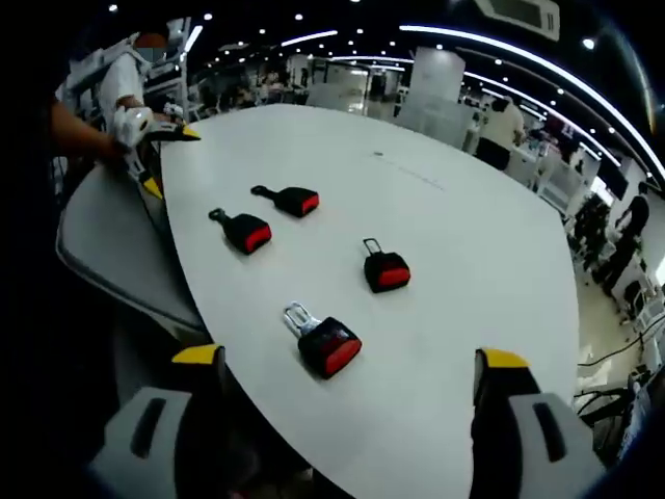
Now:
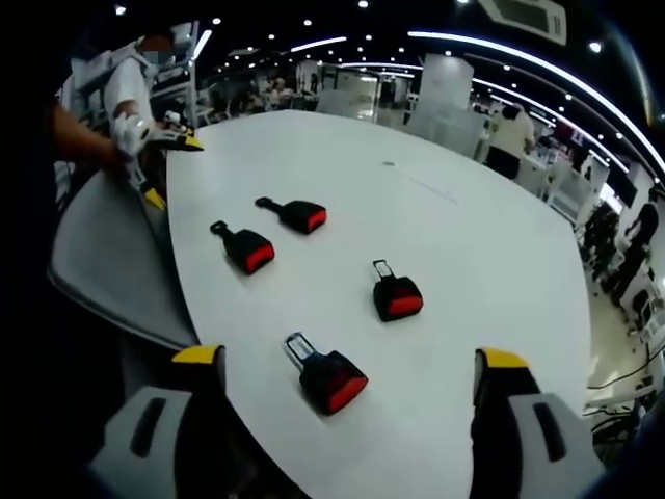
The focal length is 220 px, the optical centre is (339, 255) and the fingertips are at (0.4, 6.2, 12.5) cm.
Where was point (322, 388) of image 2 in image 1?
[319, 351]
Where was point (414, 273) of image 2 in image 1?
[402, 252]
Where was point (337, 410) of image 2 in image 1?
[333, 373]
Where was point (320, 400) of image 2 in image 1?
[317, 364]
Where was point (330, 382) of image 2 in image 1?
[327, 345]
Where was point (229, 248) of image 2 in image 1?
[227, 232]
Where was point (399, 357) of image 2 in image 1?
[390, 325]
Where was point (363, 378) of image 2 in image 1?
[357, 341]
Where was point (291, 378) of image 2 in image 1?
[289, 346]
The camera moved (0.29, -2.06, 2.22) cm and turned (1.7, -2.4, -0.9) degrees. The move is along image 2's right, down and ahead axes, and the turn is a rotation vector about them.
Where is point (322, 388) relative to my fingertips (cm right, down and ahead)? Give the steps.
Match in image 1: (319, 351)
Lens distortion: too large to triangulate
Depth ≈ 16.5 cm
Right of the camera ≈ -1.4 cm
Down from the camera ≈ 11.5 cm
Offset = (right, down, depth) - fingertips = (-1.4, 11.5, 16.5) - (0.4, 6.2, 12.5) = (-1.8, 5.3, 4.0) cm
Between the fingers? no
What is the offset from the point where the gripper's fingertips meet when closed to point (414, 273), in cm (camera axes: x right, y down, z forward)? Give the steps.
Match in image 1: (402, 252)
Lens distortion: too large to triangulate
Depth ≈ 30.5 cm
Right of the camera ≈ 10.7 cm
Down from the camera ≈ 2.7 cm
Offset = (right, down, depth) - fingertips = (10.7, 2.7, 30.5) - (0.4, 6.2, 12.5) = (10.3, -3.5, 18.0) cm
Between the fingers? no
